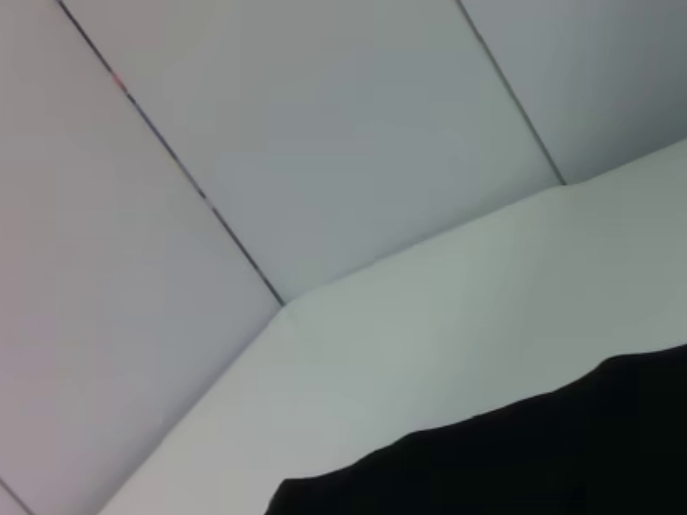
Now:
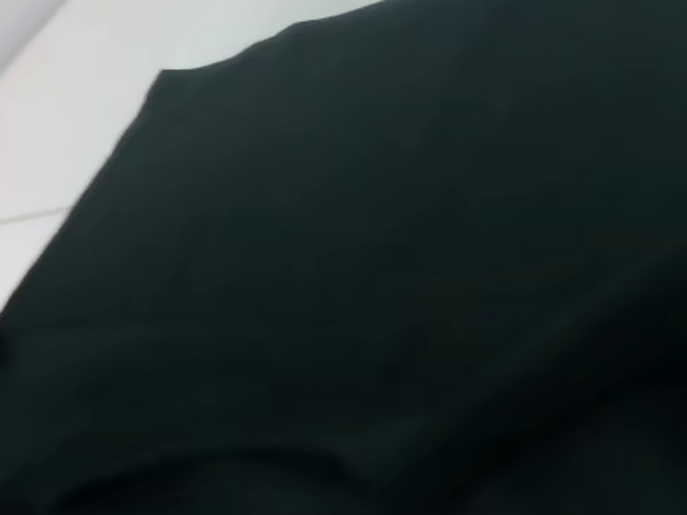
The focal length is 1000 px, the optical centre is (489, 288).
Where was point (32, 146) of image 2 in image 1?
out of view
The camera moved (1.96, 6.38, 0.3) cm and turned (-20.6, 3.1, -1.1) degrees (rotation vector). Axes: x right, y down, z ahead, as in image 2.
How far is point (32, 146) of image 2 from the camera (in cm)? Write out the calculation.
In image 1: out of view, so can't triangulate
Depth ≈ 78.8 cm
